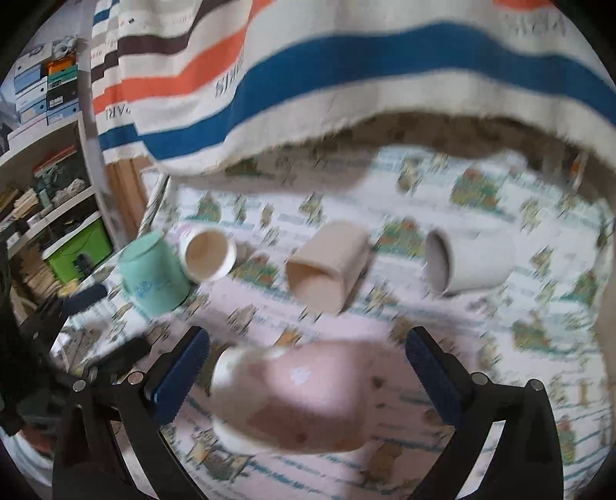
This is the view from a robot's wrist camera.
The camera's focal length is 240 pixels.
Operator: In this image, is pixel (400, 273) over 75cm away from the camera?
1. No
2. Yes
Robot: 1
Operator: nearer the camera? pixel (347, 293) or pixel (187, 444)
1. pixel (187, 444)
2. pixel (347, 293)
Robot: 1
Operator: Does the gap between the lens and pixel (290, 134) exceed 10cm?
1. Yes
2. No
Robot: 1
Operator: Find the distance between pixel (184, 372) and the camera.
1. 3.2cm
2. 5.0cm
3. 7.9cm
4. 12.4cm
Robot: 3
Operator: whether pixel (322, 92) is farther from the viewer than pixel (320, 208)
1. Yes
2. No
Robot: 2
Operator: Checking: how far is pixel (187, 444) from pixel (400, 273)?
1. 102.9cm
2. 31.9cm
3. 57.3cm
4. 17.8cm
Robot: 2
